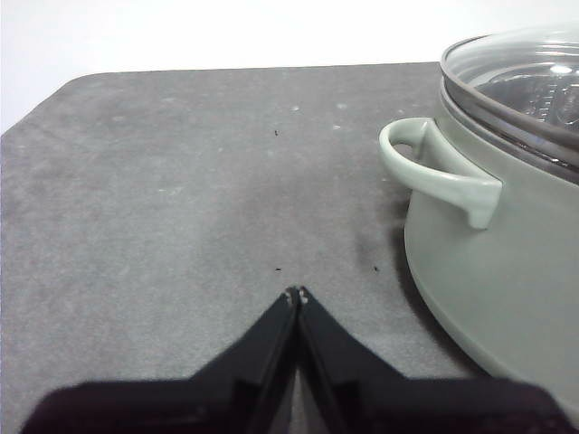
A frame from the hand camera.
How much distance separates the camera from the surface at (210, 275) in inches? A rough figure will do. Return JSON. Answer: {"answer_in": 12}
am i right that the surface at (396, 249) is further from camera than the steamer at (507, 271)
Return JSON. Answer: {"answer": true}
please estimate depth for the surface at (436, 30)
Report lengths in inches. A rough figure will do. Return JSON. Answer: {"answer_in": 28}
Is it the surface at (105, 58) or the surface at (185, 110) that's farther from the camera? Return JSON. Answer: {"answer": "surface at (105, 58)"}
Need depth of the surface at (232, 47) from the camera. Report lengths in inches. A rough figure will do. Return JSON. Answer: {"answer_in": 28}
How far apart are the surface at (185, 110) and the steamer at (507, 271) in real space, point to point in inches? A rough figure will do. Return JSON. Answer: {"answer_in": 19}
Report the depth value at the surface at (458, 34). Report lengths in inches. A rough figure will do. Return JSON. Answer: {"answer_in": 28}
